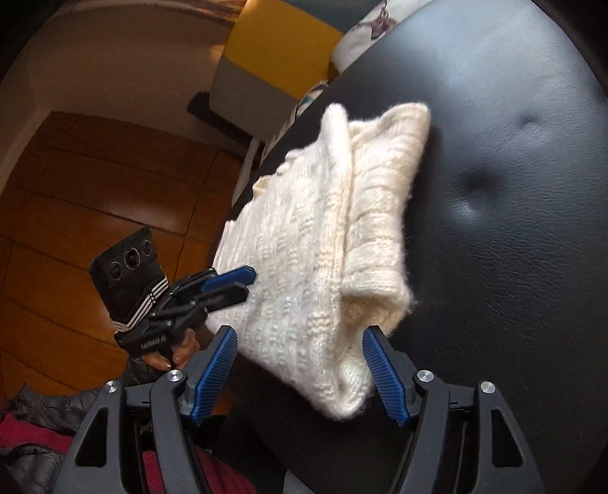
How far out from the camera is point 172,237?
1.37 metres

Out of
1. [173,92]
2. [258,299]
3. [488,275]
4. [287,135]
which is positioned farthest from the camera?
[173,92]

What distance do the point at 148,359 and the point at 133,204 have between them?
1510 mm

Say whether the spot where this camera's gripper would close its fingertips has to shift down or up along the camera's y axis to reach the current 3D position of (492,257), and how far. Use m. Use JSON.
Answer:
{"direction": "up", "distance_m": 0.040}

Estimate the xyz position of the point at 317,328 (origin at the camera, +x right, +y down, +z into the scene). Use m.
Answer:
(0.010, 0.037, 0.131)

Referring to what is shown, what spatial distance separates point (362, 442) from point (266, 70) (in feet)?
3.82

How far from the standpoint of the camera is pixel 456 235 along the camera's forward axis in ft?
0.35

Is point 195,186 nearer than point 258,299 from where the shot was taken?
No

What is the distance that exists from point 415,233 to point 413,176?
3.9 cm

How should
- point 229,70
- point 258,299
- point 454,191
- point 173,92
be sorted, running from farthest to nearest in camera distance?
1. point 173,92
2. point 229,70
3. point 258,299
4. point 454,191

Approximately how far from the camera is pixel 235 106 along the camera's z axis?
101.3 cm

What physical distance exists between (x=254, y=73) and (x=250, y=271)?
1038 millimetres

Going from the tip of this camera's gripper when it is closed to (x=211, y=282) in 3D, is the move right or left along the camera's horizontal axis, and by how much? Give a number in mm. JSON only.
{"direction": "left", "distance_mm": 92}

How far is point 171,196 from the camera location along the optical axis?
140.3 centimetres

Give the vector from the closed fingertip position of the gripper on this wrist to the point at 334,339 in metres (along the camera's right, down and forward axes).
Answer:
(0.019, 0.006, -0.001)

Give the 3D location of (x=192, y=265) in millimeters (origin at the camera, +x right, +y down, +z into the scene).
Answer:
(-692, 3, 1407)

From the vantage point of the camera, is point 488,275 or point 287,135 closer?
point 488,275

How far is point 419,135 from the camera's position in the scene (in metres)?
0.12

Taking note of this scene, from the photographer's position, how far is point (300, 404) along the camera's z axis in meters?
0.19

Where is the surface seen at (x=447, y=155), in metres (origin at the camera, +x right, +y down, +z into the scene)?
(0.097, -0.071, 0.117)

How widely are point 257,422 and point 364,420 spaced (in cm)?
18.6

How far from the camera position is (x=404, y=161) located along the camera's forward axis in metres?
0.13

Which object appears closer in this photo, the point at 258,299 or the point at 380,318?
the point at 380,318

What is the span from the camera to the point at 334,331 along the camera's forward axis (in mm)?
128

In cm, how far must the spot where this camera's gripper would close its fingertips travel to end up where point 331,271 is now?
3.8

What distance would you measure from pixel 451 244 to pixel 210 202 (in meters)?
1.66

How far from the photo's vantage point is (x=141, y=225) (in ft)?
4.17
